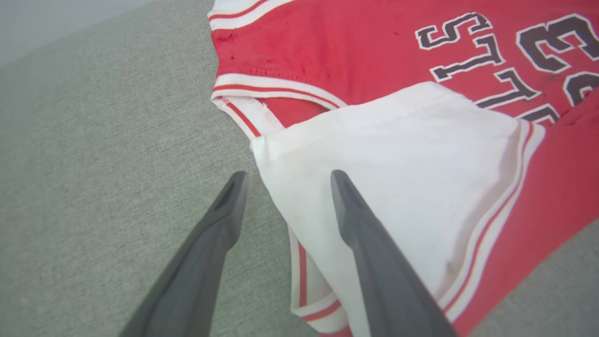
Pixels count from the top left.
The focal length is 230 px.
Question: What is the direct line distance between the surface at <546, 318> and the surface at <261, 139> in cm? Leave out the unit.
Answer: 19.1

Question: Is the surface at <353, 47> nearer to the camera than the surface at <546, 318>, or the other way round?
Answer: surface at <546, 318>

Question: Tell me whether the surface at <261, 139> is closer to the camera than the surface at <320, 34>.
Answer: Yes.

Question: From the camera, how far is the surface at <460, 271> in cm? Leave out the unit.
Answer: 11.0

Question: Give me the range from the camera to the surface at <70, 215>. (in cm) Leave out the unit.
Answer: 14.3

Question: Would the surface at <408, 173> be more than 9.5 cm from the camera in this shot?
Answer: Yes.

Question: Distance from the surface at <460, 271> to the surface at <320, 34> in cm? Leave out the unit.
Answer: 18.2

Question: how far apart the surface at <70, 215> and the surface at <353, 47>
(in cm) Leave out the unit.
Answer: 23.1

